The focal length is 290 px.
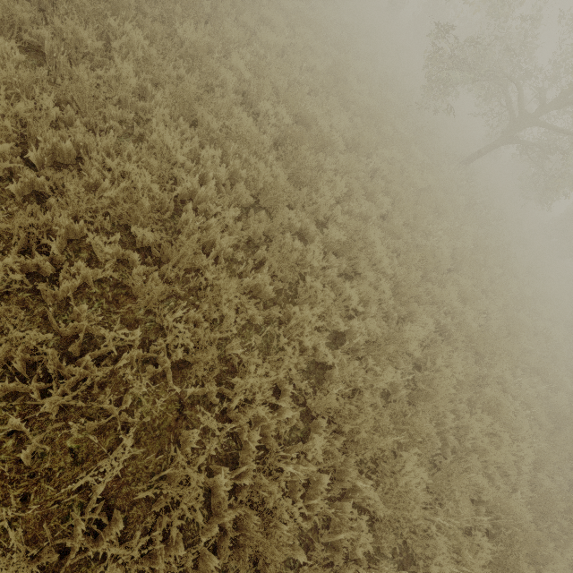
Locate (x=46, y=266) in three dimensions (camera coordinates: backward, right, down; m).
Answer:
(-2.90, -2.44, -0.20)

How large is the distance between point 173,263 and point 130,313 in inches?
31.3

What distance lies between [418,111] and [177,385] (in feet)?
58.3

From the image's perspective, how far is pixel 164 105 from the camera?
4.57m

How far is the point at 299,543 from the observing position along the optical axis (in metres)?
3.22

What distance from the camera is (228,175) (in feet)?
15.6

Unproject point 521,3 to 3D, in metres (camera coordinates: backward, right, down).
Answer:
(-11.84, 9.72, -11.71)

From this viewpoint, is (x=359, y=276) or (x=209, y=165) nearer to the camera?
(x=209, y=165)

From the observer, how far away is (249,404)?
3.27 m

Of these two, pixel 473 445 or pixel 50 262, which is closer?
pixel 50 262

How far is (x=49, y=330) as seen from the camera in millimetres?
2787

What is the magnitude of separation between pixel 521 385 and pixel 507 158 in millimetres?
30619

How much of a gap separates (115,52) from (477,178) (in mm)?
17881

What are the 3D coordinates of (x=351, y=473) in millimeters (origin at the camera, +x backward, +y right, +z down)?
(-3670, 831, 2391)

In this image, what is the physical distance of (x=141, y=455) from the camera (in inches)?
109

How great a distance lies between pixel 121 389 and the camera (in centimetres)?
290

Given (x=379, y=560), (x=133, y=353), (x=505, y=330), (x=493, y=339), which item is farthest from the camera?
(x=505, y=330)

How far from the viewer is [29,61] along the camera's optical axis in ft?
12.9

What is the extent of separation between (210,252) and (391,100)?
1274 centimetres

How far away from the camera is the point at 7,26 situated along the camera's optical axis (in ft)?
11.9

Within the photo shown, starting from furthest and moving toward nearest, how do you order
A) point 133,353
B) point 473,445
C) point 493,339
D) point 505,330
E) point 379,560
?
1. point 505,330
2. point 493,339
3. point 473,445
4. point 379,560
5. point 133,353

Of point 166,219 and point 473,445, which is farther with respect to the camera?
point 473,445

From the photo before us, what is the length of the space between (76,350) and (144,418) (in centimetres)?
94
